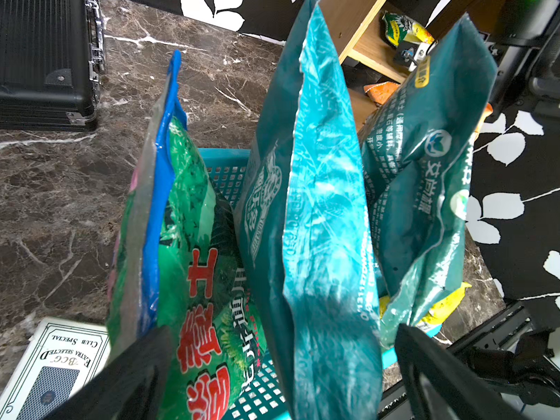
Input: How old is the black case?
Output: Can't tell from the photo.
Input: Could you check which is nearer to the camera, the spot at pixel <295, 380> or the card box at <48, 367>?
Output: the spot at pixel <295, 380>
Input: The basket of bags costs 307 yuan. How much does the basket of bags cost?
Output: It costs 307 yuan.
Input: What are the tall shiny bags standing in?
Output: A teal plastic basket.
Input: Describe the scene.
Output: Several shiny green and teal bags with printed writing stand in a teal basket on a dark marble-patterned surface. A black case and a Club Special card box are on the left, and a wooden shelf holding a few packets is at the top right. Dark gripper parts show along the bottom and right edges.
